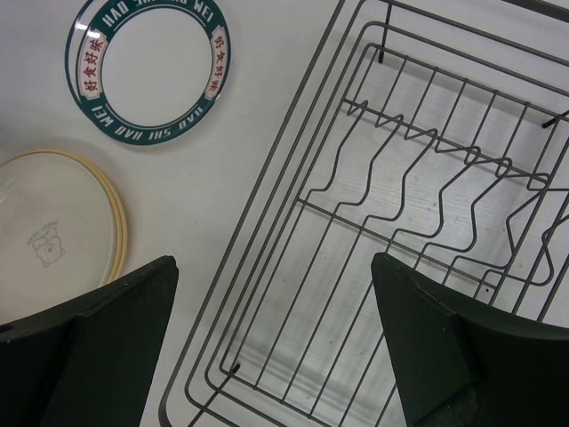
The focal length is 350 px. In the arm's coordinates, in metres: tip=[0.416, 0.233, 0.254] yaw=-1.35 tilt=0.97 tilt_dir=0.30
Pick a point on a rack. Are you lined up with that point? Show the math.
Rack: at (420, 147)
Where the gripper would land if lowered vertically: (308, 253)
Offset right in the picture: about 0.116 m
Offset up in the picture: about 0.105 m
Picture right, in the arm's axes = (cos(yaw), sin(yaw)) = (cos(-1.35), sin(-1.35)) = (0.219, -0.976)
Picture up, in the arm's axes = (-sin(yaw), cos(yaw)) = (0.976, 0.219)
Move = offset right * picture right + offset up * picture up = 0.116 * (0.219, -0.976) + 0.105 * (0.976, 0.219) = (0.128, -0.090) m
Target = tip + move = (0.416, 0.233) + (0.128, -0.090) = (0.544, 0.143) m
Length of the move = sqrt(0.128^2 + (-0.090)^2) = 0.156 m
Lined up (within 0.02 m)? 0.156 >= 0.02, so no
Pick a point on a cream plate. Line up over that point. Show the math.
Cream plate: at (58, 230)
Where the gripper would land if lowered vertically: (308, 253)
Offset right in the picture: about -0.286 m
Offset up in the picture: about 0.028 m
Picture right, in the arm's axes = (cos(yaw), sin(yaw)) = (cos(-1.35), sin(-1.35)) = (0.219, -0.976)
Picture up, in the arm's axes = (-sin(yaw), cos(yaw)) = (0.976, 0.219)
Move = offset right * picture right + offset up * picture up = -0.286 * (0.219, -0.976) + 0.028 * (0.976, 0.219) = (-0.035, 0.285) m
Target = tip + move = (0.416, 0.233) + (-0.035, 0.285) = (0.381, 0.518) m
Length of the move = sqrt((-0.035)^2 + 0.285^2) = 0.287 m
Already lined up (within 0.02 m)? 0.287 >= 0.02, so no
